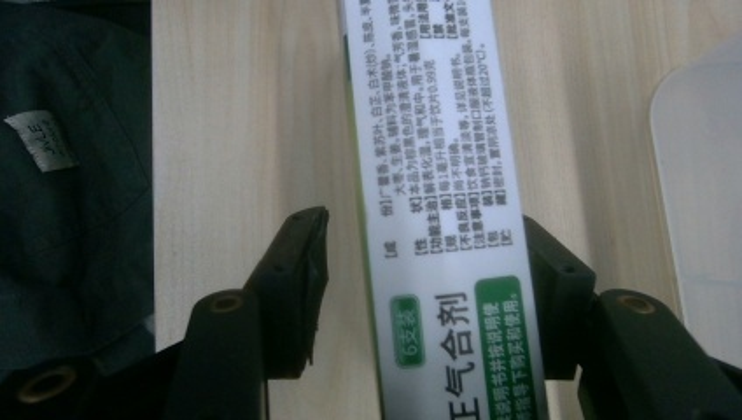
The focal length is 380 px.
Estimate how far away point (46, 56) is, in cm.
22.6
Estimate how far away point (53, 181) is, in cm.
20.6
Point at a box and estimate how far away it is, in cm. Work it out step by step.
Location: (438, 175)
Edge pixels: (364, 217), (519, 202)
Span in the image = sqrt((519 - 364)^2 + (217 - 202)^2) = 156 px
Real span: about 2.7 cm
Distance from the camera = focal length * real span / span in the image = 380 * 2.7 / 156 = 6.6 cm
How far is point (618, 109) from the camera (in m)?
0.17
